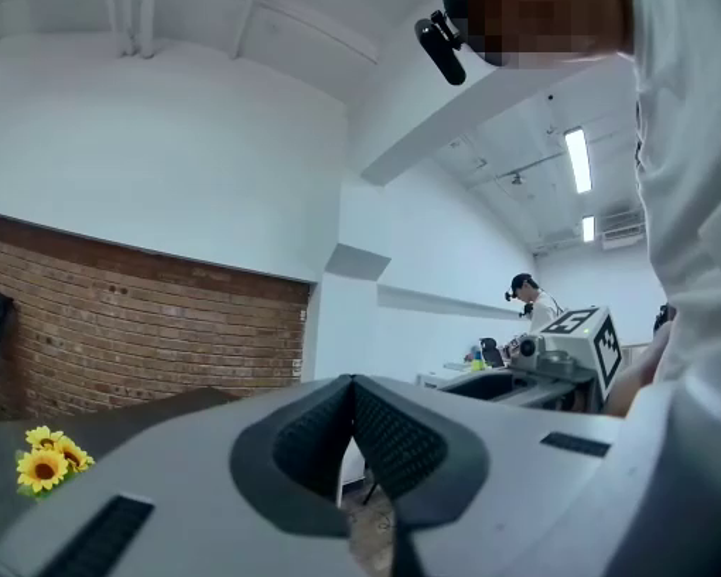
[request] Give me the range from the camera to pixel (181, 122). Answer in cm.
[reply] 80 cm or so.
[request] Which is nearer in depth, pixel (472, 219) or pixel (460, 140)?
[reply] Pixel (460, 140) is nearer.
[request] closer to camera: pixel (313, 193) or pixel (471, 270)?
[reply] I'd say pixel (313, 193).
[request] What distance separates pixel (263, 157) from the camera in cm?
[reply] 111 cm, roughly.
[request] Pixel (481, 152): more than 400 cm from the lens or not? Yes or no?
[reply] no
[request] Can you estimate how far pixel (481, 152) is from pixel (472, 219) in cm?
[reply] Roughly 90 cm in a straight line.
